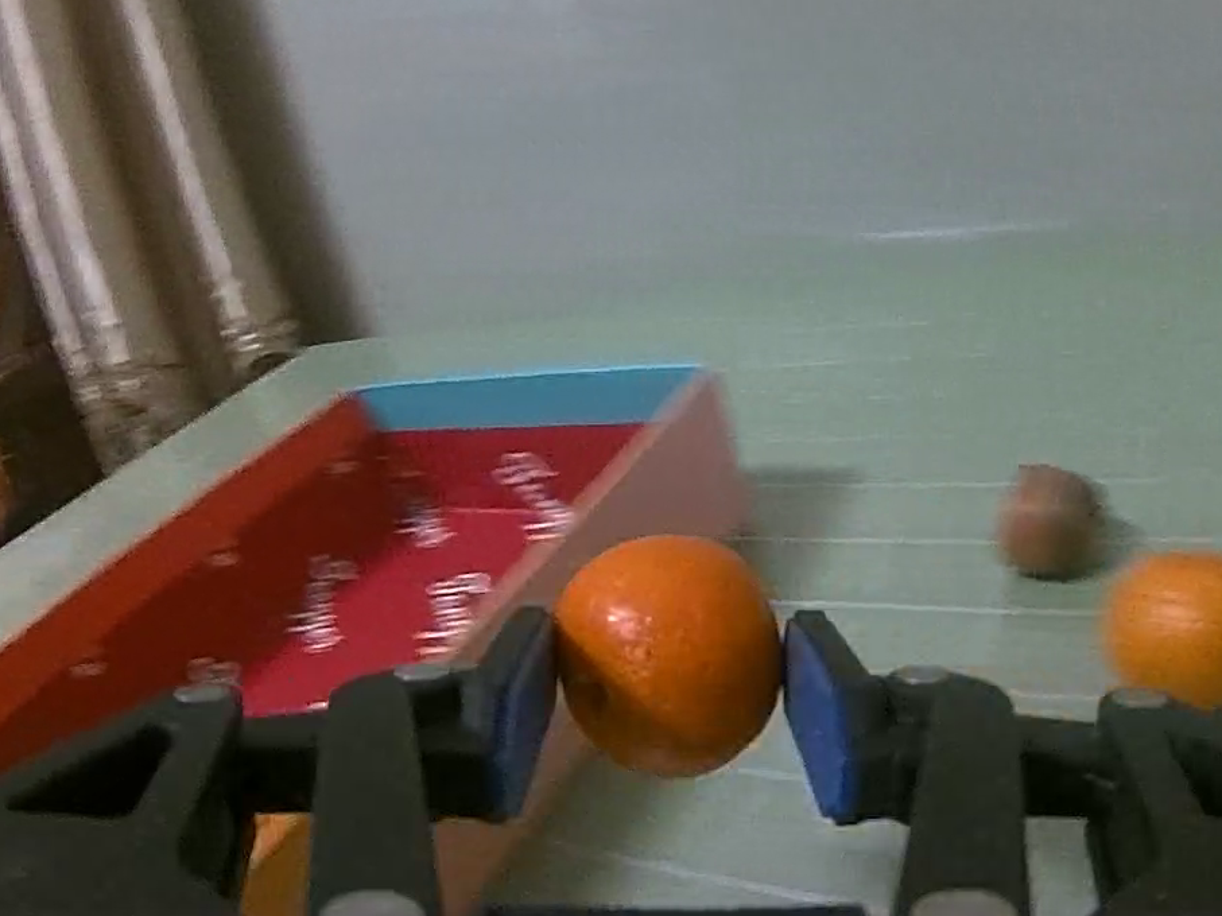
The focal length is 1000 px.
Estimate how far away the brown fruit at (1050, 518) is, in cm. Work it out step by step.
True span ≈ 3.0 cm
Edge pixels: (1046, 577), (1054, 466)
Span in pixels = √((1054 - 1046)² + (577 - 466)²) = 111 px
Depth = focal length · true span / span in pixels = 1000 · 3.0 / 111 = 27.0 cm
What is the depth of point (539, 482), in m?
0.375
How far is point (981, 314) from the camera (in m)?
0.454
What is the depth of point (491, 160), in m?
0.664
